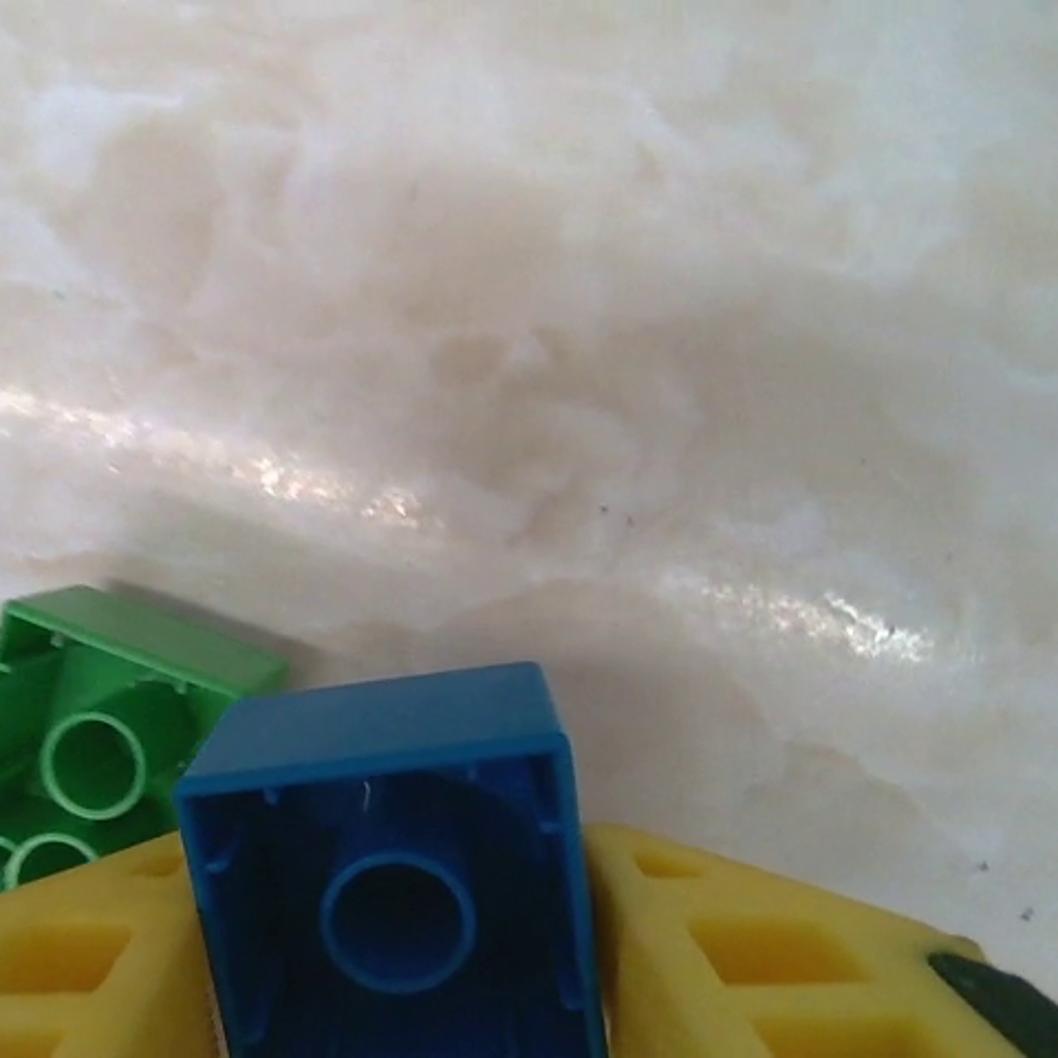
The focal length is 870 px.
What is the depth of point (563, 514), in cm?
11.6
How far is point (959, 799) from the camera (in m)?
0.111
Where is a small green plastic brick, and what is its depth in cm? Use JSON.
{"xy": [106, 688], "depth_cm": 11.7}
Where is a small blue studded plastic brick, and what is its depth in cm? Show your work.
Position in the image: (386, 858)
Endpoints: (199, 905), (582, 857)
Span in the image = √((582 − 199)² + (905 − 857)²) = 386 px
True span ≈ 3.2 cm
Depth = focal length × true span ÷ span in the image = 870 × 3.2 ÷ 386 = 7.2 cm
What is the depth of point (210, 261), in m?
0.119
